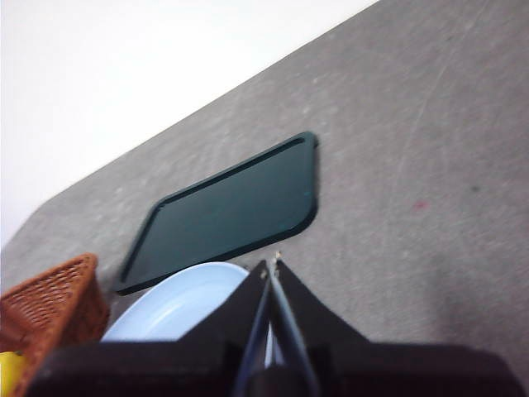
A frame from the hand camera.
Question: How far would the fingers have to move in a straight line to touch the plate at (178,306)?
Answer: About 25.2 centimetres.

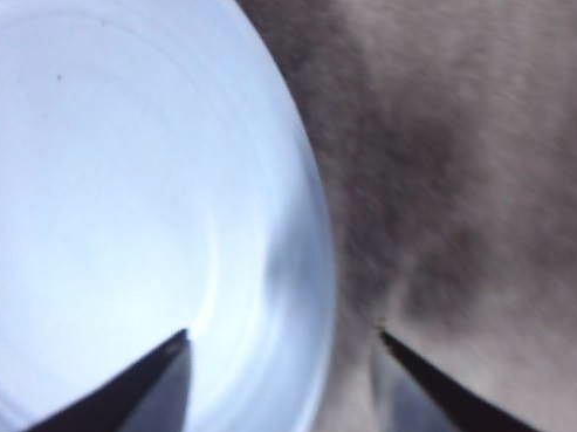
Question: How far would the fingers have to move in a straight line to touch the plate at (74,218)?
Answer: About 9.5 centimetres.

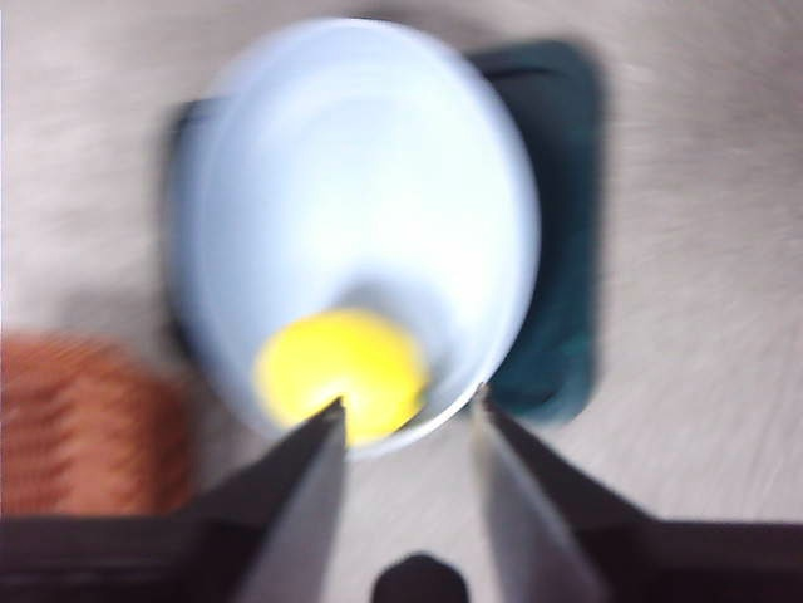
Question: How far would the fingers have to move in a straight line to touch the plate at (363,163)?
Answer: About 17.9 centimetres.

